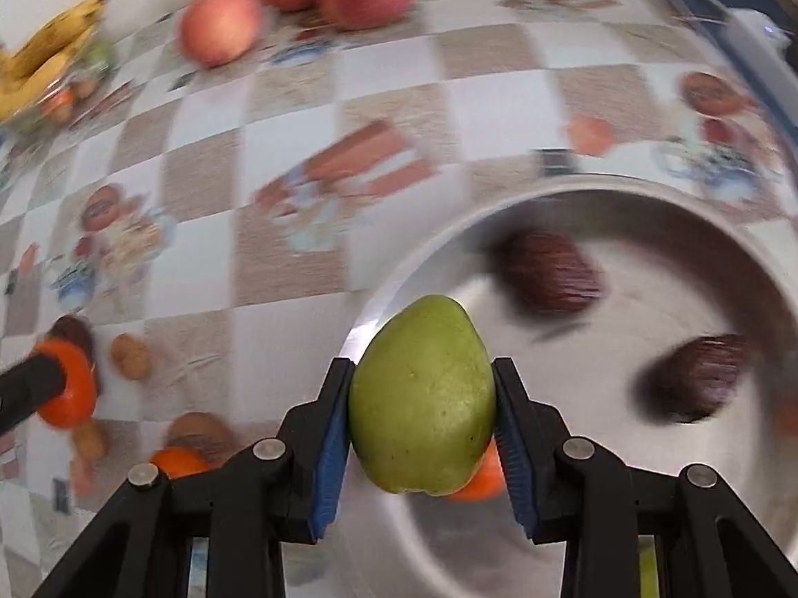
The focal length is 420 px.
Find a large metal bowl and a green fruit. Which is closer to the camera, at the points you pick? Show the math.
Large metal bowl: at (448, 576), depth ~ 14.7 cm
Green fruit: at (421, 386), depth ~ 9.3 cm
Depths: 9.3 < 14.7
Answer: green fruit
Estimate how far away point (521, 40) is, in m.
0.257
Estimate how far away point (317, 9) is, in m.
0.324
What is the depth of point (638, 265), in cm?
18.9
